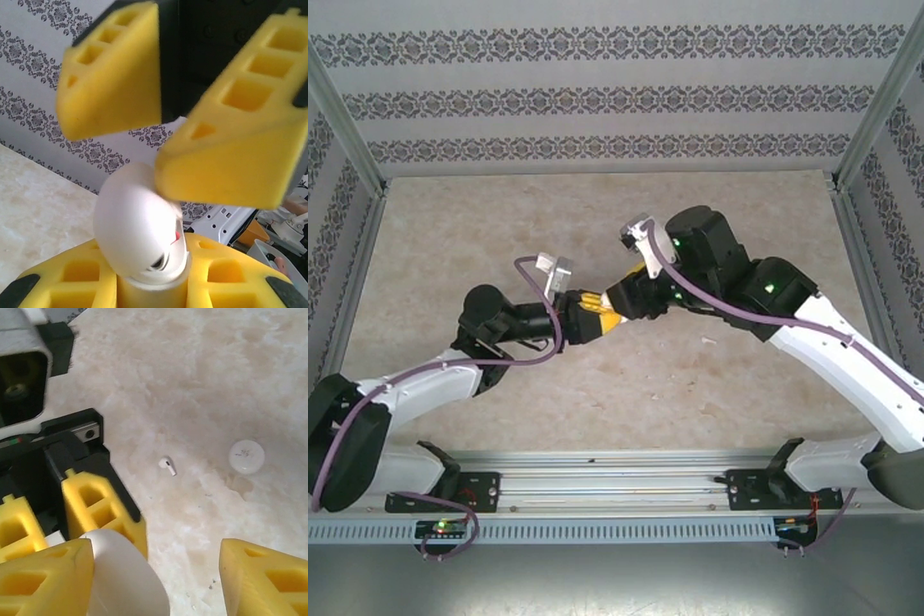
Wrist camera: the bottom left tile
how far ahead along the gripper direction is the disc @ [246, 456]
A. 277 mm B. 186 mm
A.
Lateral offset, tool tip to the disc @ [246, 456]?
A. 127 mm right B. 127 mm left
A.
